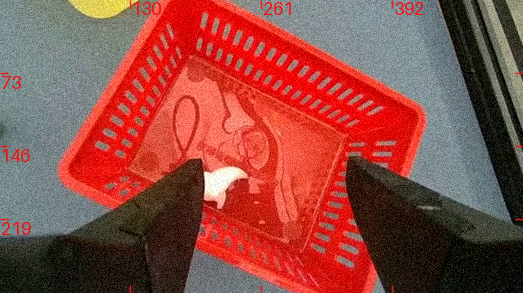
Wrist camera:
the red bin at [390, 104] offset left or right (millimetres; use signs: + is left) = -69
